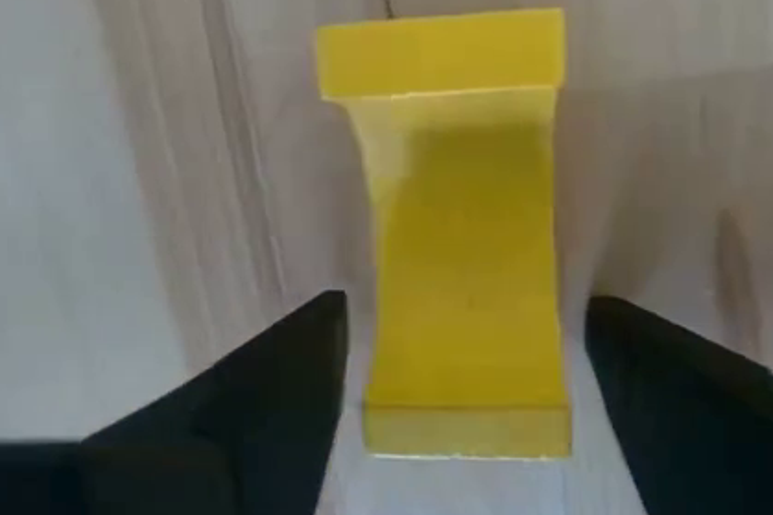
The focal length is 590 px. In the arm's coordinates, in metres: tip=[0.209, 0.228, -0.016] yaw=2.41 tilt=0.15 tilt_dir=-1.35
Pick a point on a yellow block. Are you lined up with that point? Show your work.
Yellow block: at (467, 233)
Going straight down, the gripper lands at: (473, 308)
Error right in the picture ≈ -0.001 m
Error up in the picture ≈ 0.021 m
Picture right, in the arm's axes = (cos(yaw), sin(yaw)) = (cos(2.41), sin(2.41)) = (-0.744, 0.668)
Picture up, in the arm's axes = (-sin(yaw), cos(yaw)) = (-0.668, -0.744)
Move = error right * picture right + error up * picture up = -0.001 * (-0.744, 0.668) + 0.021 * (-0.668, -0.744) = (-0.013, -0.016) m
New position = tip + move = (0.209, 0.228) + (-0.013, -0.016) = (0.196, 0.212) m
Distance to move = sqrt((-0.013)^2 + (-0.016)^2) = 0.021 m
Lined up (within 0.02 m)? 0.021 >= 0.02, so no
